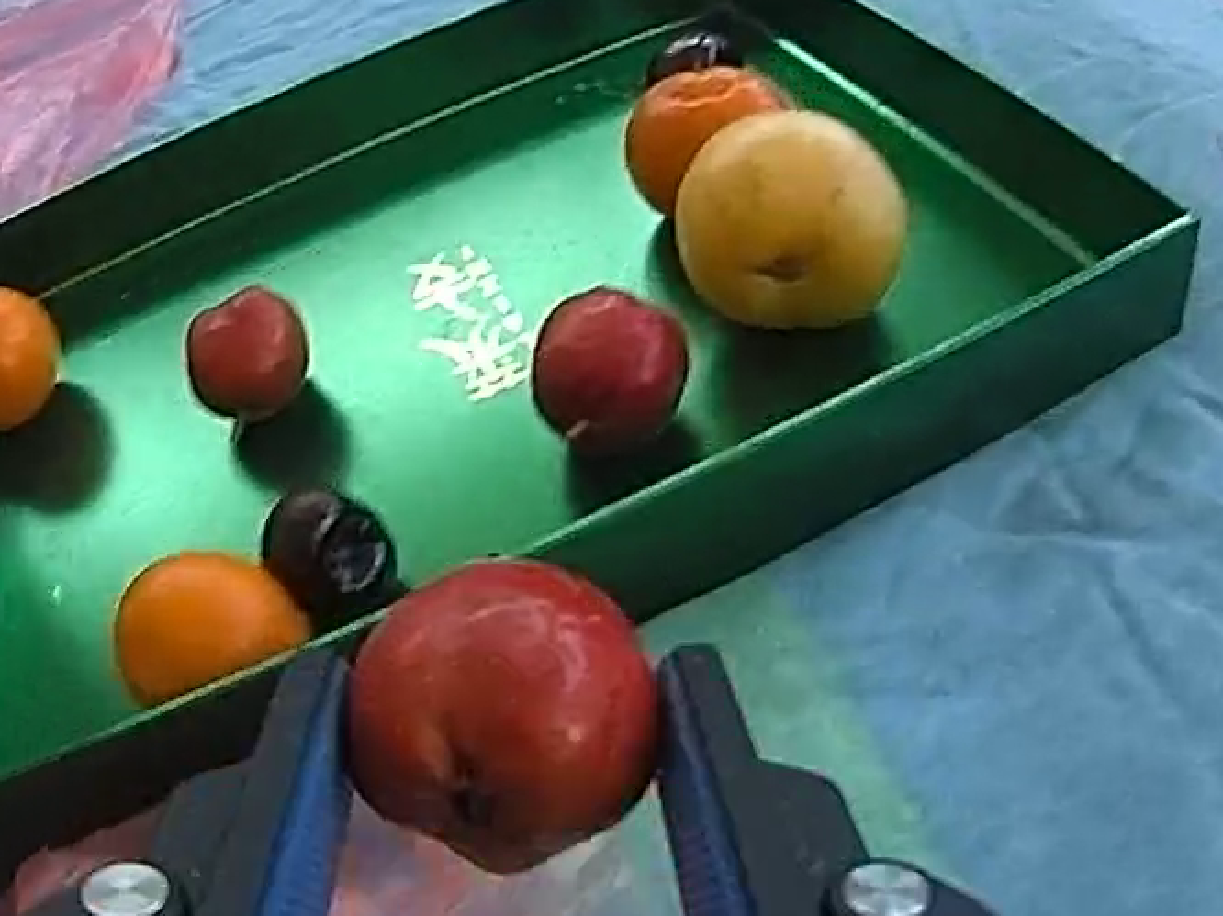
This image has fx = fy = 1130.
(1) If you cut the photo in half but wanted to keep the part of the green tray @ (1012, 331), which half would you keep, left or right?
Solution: right
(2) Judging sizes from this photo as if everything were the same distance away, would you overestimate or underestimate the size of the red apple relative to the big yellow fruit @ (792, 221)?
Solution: overestimate
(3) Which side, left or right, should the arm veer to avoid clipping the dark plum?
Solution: right
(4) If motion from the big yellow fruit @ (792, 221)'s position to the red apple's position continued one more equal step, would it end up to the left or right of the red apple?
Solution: left
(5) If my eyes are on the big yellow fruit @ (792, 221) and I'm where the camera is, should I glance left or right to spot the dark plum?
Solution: left
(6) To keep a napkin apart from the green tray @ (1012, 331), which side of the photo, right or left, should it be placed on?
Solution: left
